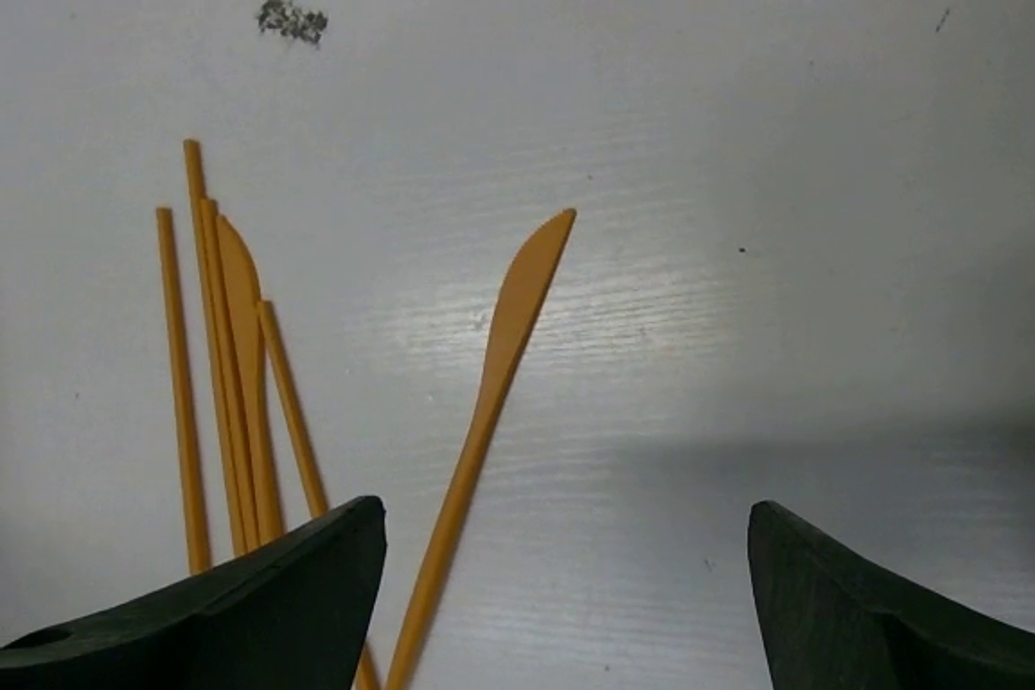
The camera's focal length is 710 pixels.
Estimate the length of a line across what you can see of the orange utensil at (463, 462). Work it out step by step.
Physical size ≈ 17.3 cm
Opposite edges: (388, 673), (550, 219)
Size in pixels = sqrt((550 - 388)^2 + (673 - 219)^2) = 482 px
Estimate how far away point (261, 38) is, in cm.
24.6
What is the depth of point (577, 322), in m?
0.22
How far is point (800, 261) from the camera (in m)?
0.20
